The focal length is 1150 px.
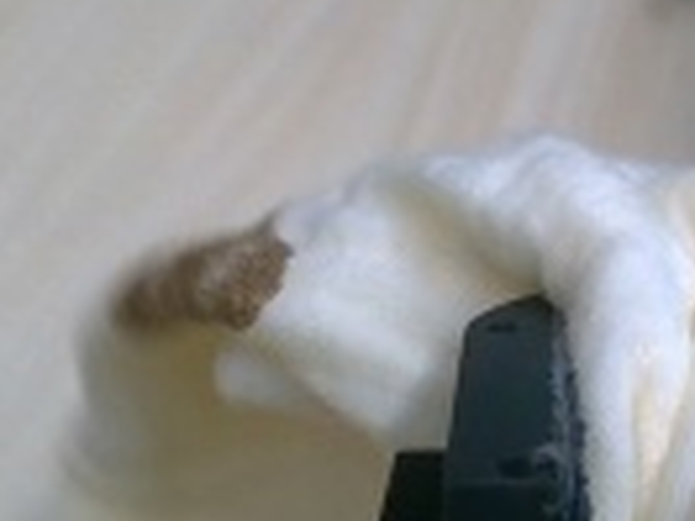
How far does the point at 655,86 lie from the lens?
10.76 inches

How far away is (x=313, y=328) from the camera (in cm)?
12.7

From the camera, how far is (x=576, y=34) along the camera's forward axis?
11.28 inches

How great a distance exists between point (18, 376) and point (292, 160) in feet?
0.24

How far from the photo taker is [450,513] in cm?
7.6

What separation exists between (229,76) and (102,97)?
0.03m

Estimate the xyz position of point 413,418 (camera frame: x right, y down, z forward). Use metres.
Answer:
(0.007, 0.017, 0.120)

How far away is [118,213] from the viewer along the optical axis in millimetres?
246

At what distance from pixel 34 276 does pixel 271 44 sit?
0.08 m

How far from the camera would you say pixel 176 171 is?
0.832 ft

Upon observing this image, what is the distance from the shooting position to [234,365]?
13.5 centimetres

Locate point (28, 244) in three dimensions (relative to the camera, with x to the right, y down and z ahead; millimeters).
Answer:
(-61, -3, 240)

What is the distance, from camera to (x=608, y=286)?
10.3 cm

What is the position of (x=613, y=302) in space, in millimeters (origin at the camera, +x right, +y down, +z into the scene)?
(24, 4, 100)

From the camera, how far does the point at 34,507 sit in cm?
20.1

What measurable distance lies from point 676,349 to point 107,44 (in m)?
0.21
